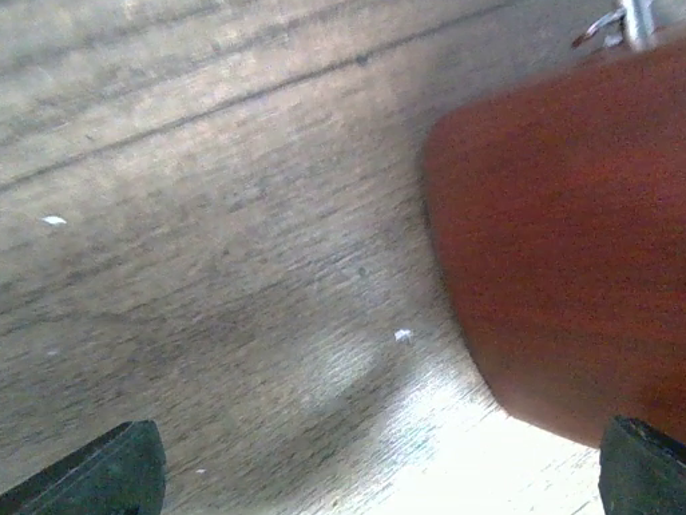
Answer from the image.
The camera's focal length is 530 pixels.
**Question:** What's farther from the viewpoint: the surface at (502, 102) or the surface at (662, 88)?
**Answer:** surface at (502, 102)

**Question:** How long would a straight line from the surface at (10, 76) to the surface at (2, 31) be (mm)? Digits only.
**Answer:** 8

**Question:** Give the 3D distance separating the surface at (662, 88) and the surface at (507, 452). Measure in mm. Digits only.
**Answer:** 100

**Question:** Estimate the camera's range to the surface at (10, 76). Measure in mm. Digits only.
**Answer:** 102

